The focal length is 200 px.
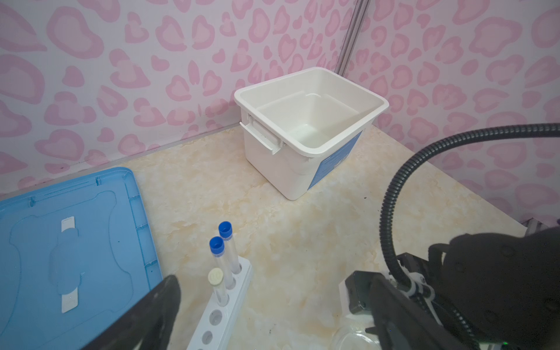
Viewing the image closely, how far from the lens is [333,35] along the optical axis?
70.8 centimetres

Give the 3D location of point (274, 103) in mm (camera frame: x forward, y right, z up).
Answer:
(517, 5, 174)

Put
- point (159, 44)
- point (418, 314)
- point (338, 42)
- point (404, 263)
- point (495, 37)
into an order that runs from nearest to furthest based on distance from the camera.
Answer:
point (418, 314)
point (404, 263)
point (159, 44)
point (495, 37)
point (338, 42)

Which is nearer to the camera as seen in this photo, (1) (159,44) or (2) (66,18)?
(2) (66,18)

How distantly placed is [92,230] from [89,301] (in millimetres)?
121

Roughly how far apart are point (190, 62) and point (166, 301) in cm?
52.5

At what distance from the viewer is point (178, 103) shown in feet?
1.70

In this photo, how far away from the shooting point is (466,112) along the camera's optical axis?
0.58 metres

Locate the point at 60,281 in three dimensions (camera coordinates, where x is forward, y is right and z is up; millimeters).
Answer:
(308, -334, -159)

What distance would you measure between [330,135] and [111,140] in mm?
600

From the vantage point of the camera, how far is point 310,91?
604 millimetres

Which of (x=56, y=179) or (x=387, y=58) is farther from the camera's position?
(x=387, y=58)

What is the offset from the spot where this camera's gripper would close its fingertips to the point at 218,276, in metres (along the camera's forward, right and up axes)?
(0.105, -0.054, -0.046)

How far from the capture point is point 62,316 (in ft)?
0.93

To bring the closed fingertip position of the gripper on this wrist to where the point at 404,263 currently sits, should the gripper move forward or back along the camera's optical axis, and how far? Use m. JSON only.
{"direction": "forward", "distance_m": 0.135}

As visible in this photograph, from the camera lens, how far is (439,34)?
1.869 ft

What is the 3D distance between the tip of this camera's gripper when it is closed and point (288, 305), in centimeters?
28.8

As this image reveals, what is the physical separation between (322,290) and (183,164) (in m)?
0.41

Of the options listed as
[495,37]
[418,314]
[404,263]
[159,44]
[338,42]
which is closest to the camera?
[418,314]

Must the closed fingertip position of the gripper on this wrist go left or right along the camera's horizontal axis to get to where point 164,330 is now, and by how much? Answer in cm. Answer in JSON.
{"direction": "left", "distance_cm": 4.5}

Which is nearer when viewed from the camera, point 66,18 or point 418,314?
point 418,314

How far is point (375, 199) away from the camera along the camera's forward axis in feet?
1.67

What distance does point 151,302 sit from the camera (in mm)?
76

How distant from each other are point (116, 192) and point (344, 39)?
868 millimetres

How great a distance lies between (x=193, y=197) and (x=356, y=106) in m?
0.48

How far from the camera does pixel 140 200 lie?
0.41 metres

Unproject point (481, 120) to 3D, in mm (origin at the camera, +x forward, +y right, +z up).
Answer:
(561, 600, 144)
